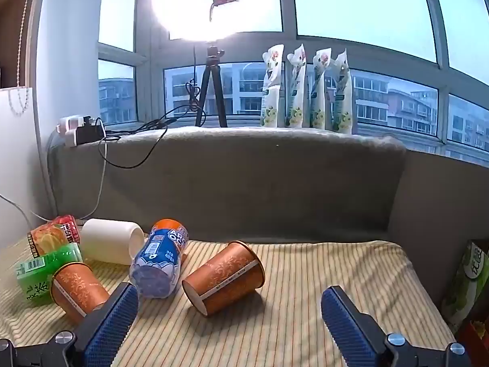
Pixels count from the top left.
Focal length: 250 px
the blue cup at pixel (159, 262) - width (cm) = 5.9
